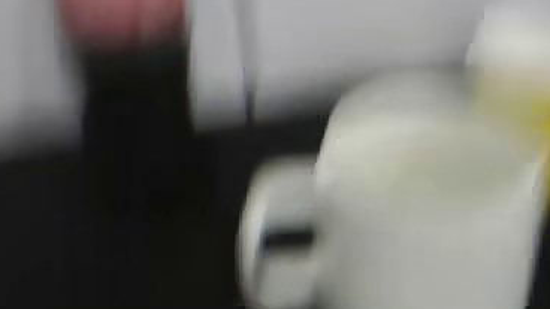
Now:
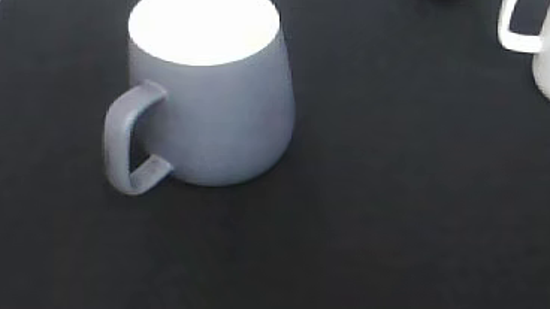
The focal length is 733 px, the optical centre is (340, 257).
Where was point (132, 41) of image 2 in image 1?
out of view
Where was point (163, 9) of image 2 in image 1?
out of view
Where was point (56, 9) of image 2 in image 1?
out of view
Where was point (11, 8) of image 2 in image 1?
out of view
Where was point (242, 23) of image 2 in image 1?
out of view
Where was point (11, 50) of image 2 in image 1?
out of view
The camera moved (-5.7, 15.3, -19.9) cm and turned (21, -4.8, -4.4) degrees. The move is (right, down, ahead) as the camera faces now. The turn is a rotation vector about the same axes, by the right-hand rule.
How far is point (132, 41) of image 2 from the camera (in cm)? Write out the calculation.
In image 1: out of view, so can't triangulate
Estimated depth ≈ 35.0 cm
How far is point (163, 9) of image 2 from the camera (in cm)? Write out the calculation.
In image 1: out of view, so can't triangulate
Estimated depth ≈ 37.2 cm
